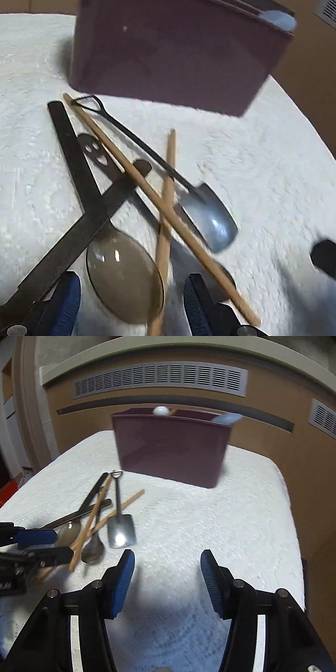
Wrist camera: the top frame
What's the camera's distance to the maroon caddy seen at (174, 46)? 20 cm
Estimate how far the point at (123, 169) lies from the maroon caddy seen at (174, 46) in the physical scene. 11 cm
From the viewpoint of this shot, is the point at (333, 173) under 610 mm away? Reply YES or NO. YES
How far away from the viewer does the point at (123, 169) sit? 17 cm
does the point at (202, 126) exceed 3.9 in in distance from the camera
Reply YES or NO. YES
